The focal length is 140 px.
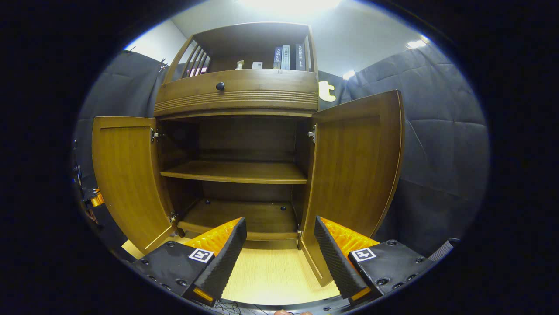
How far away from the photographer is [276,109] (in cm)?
36.5

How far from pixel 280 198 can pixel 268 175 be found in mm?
393

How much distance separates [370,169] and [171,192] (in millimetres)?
682

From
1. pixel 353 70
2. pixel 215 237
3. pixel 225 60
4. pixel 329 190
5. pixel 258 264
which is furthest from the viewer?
pixel 353 70

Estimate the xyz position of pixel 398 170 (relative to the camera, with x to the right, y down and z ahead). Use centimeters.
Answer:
(13.7, 1.2, 11.9)

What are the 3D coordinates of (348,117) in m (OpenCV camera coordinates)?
(0.122, -0.087, 0.218)

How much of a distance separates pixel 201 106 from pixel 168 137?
254mm

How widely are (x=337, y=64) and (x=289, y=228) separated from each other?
162.8cm

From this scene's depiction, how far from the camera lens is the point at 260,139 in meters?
0.71

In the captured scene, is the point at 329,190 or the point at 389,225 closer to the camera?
the point at 329,190

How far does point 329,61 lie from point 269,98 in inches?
50.45

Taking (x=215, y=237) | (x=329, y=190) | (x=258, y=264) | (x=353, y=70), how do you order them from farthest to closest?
(x=353, y=70), (x=258, y=264), (x=329, y=190), (x=215, y=237)

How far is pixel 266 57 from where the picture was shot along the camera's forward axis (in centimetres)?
59.0

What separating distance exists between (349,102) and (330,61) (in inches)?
53.93

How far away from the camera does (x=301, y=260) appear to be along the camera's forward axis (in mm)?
439

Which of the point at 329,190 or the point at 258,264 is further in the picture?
the point at 258,264

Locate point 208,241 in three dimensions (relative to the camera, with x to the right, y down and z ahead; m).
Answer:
(-0.061, 0.076, 0.088)

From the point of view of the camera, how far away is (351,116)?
0.21 metres

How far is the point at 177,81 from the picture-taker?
306 mm

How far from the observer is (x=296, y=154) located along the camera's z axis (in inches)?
25.80

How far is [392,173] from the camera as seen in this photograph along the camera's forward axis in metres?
0.13

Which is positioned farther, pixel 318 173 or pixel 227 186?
pixel 227 186

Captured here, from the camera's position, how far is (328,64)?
1.03 m
